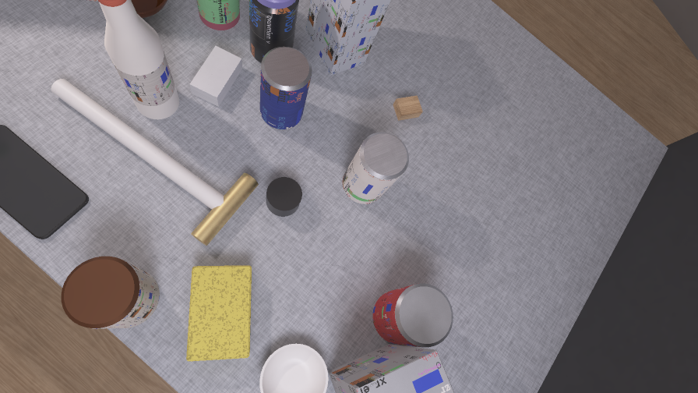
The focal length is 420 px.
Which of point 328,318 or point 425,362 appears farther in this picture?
point 328,318

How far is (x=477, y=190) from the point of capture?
27.32 inches

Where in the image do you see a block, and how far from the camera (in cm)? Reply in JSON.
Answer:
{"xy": [407, 107], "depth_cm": 68.9}

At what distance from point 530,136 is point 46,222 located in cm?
75.0

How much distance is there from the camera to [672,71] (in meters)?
2.252

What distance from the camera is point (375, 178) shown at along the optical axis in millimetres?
535

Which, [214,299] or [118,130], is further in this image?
[118,130]

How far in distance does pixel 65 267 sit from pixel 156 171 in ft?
0.539

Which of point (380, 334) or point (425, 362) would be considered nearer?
point (425, 362)

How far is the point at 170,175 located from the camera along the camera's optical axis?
22.65 inches

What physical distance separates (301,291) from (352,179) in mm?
170

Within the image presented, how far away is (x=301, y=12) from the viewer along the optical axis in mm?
723

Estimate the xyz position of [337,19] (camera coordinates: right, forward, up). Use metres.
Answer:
(-0.016, 0.595, 0.250)

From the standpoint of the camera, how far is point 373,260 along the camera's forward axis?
0.622 metres

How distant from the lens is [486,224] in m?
0.679

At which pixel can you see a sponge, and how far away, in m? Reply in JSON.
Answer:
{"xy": [220, 313], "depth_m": 0.525}

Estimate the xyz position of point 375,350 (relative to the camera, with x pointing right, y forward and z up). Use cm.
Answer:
(3.6, 58.3, -21.2)

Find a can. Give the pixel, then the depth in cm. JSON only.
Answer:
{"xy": [375, 168], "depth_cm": 53.1}

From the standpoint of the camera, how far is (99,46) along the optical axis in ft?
2.065

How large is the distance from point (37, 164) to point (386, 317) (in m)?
0.498
